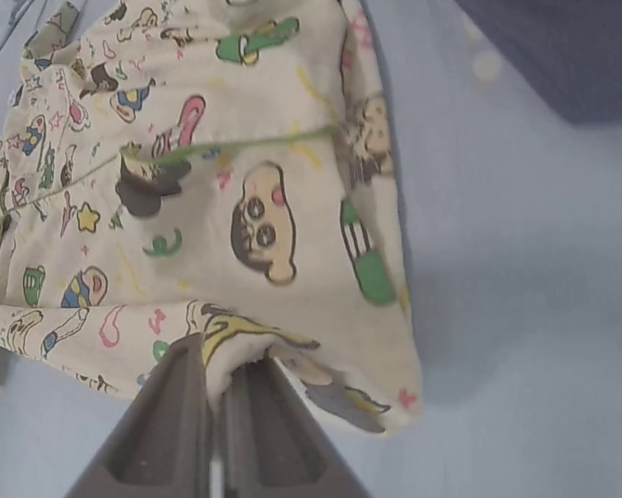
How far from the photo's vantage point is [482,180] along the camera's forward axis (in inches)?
4.97

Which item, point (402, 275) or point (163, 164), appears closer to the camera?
point (402, 275)

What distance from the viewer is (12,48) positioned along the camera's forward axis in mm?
618

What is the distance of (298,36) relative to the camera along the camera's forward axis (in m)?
0.149

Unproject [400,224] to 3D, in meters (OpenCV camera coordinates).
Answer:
(0.032, -0.008, 0.140)

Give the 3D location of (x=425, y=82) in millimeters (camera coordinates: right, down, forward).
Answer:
(46, -60, 137)

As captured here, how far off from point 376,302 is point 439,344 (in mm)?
25

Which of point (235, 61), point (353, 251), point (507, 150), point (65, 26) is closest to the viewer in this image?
point (507, 150)

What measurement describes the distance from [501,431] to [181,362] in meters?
0.099

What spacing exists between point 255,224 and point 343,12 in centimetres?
10.5

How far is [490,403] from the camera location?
0.120 metres

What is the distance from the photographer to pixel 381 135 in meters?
0.142

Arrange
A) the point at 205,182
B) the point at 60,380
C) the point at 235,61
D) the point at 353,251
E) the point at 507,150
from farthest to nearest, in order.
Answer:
the point at 60,380
the point at 205,182
the point at 235,61
the point at 353,251
the point at 507,150

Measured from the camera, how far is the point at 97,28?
0.293 metres

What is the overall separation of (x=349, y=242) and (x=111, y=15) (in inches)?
12.75

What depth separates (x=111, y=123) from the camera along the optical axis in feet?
0.805

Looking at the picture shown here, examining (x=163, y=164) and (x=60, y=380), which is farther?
(x=60, y=380)

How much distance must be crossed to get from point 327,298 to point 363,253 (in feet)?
0.071

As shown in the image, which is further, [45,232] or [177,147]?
[45,232]

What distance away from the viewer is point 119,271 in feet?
0.733

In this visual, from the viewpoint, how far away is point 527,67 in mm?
107

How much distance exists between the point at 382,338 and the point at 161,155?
0.127m

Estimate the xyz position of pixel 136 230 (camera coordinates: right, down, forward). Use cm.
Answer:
(-8.6, -0.6, 17.9)
